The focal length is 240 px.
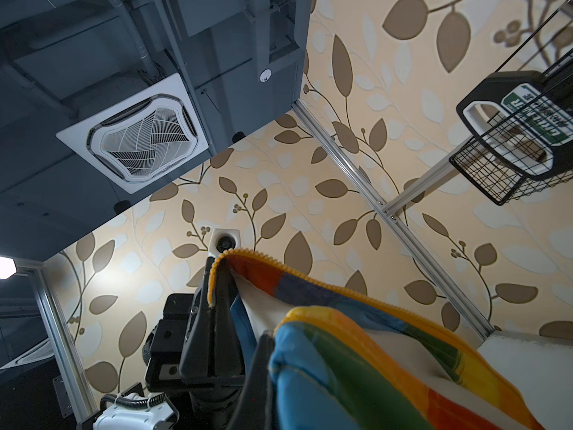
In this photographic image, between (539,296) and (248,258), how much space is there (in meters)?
0.714

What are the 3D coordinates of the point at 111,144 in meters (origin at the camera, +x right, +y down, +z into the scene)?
(-1.442, -0.540, 1.898)

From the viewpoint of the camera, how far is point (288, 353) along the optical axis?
0.077 meters

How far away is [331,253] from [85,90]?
85.20 inches

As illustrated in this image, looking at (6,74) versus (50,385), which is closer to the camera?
(50,385)

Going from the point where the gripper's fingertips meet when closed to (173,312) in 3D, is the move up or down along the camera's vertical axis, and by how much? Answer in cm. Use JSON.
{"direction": "down", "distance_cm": 3.9}

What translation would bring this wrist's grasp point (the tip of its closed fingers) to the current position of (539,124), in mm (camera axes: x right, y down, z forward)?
(275, -139, 173)

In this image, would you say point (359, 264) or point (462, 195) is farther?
point (359, 264)

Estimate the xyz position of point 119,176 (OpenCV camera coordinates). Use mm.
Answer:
(-1571, -343, 2181)

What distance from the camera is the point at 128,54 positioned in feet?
5.572

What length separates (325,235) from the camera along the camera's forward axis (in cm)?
82.7

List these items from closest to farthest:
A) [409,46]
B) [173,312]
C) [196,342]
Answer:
[196,342] → [173,312] → [409,46]

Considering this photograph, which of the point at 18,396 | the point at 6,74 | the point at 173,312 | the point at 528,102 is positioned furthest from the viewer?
the point at 6,74

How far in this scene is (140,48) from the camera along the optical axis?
1654 mm

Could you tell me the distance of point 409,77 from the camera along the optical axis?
1.746ft

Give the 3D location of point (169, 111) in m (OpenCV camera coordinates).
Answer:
(-1.011, -0.837, 2.005)

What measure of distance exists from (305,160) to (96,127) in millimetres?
1757

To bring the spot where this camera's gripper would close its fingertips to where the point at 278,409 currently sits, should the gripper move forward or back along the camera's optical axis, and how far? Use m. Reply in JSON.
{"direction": "back", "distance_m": 0.035}

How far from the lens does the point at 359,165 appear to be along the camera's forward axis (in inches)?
33.79

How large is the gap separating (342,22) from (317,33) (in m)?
0.109

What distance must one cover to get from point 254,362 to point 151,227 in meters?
0.848

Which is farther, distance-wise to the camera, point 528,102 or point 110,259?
point 110,259

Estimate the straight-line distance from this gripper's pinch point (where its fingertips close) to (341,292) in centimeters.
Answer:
5.5

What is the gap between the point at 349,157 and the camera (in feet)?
2.876

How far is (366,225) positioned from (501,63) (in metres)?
0.528

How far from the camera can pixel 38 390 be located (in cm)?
69.7

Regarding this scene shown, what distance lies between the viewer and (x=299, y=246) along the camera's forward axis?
2.658ft
